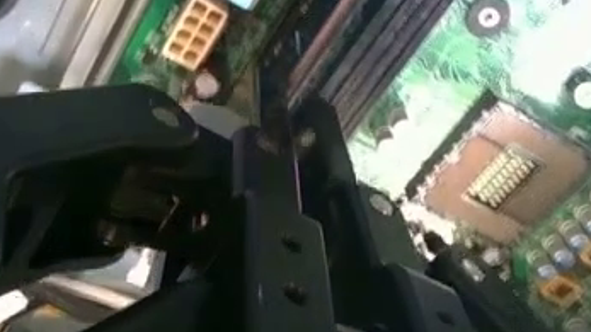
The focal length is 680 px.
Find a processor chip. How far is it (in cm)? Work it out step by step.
Position in the image: (501, 179)
Edges: (464, 223), (540, 128)
Size in pixels = √((540 - 464)² + (223 - 128)²) = 122 px
True size ≈ 3.9 cm
Depth = focal length × true size / size in pixels = 680 × 3.9 / 122 = 21.7 cm
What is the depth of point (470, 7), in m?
0.18
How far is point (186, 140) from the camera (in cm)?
11.1
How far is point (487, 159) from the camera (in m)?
0.20
